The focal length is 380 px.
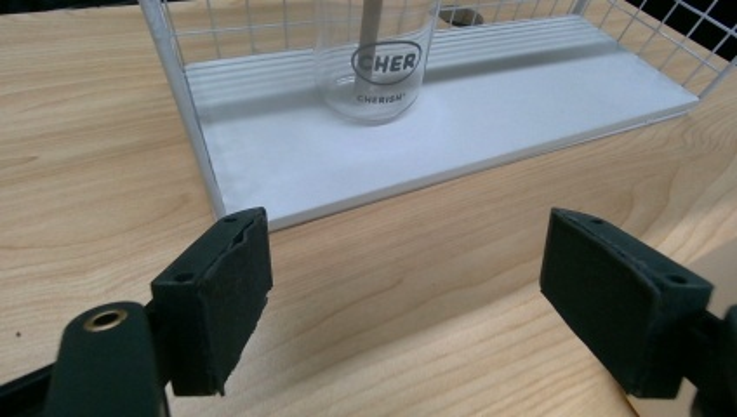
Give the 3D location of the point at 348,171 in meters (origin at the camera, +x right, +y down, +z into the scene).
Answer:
(-0.012, -0.022, 0.223)

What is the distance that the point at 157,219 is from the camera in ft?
0.68

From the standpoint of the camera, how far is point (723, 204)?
0.876 feet

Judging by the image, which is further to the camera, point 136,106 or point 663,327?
point 136,106

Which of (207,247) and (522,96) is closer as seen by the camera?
(207,247)

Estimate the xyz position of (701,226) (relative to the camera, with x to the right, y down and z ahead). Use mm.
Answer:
(223, 12, 251)

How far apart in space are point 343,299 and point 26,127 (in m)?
0.23

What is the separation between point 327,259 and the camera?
20.5cm

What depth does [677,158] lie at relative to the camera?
11.52 inches

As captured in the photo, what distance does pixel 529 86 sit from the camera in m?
0.30

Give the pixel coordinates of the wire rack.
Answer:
[199, 132]

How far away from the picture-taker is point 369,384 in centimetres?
16.9

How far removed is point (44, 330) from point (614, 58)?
0.46 m

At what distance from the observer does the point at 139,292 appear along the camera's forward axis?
182 mm

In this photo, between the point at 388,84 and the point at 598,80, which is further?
the point at 598,80

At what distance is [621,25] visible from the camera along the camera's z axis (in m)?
0.43

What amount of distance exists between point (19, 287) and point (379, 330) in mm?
172

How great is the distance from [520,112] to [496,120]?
0.083 ft
